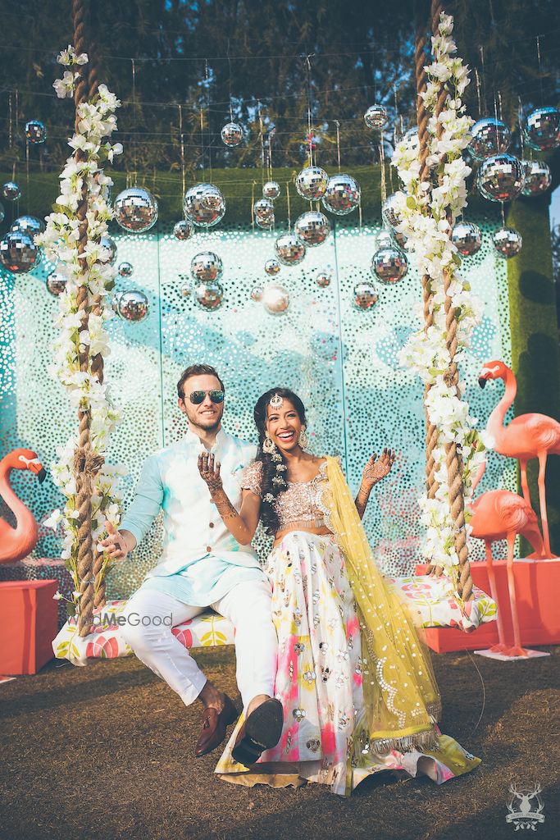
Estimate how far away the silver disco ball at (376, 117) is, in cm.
512.5
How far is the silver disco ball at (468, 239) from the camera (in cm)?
498.8
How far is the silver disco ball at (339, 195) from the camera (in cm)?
487.1
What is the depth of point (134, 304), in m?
5.535
